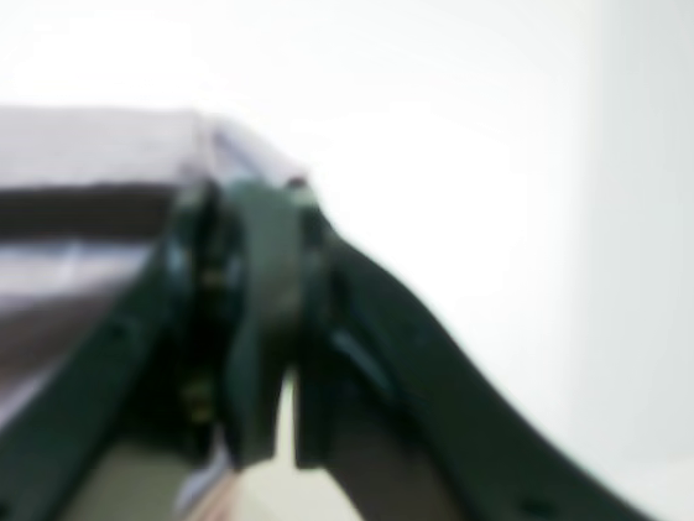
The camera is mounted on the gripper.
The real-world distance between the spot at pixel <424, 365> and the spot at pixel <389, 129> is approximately 22 centimetres.
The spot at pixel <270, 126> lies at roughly 27 centimetres from the camera.
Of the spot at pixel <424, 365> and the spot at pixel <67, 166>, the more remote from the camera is the spot at pixel <67, 166>.
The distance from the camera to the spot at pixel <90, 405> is 7 centimetres.
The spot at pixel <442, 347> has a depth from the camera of 8 centimetres.
